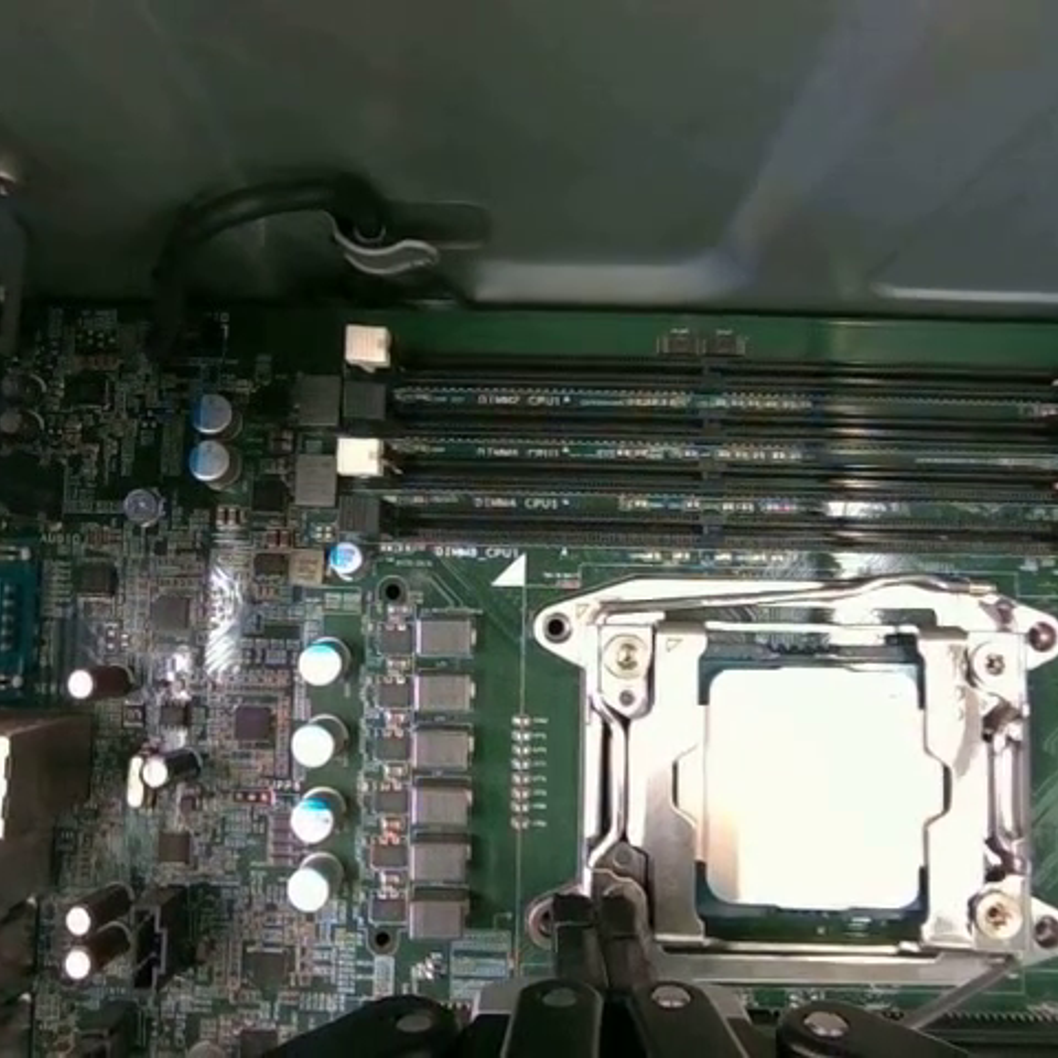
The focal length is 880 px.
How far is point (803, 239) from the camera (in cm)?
14.6
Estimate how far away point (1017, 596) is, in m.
0.169
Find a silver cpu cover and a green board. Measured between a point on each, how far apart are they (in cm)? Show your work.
Silver cpu cover: at (807, 754), depth ≈ 15.9 cm
Green board: at (214, 605), depth ≈ 16.9 cm
Offset in the image plane ≈ 11.5 cm
Depth offset = 16.9 − 15.9 = 1.0 cm
Straight-line distance = √(offset in the image plane² + depth offset²) = √(11.5² + 1.0²) = 11.5 cm
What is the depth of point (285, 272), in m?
0.160
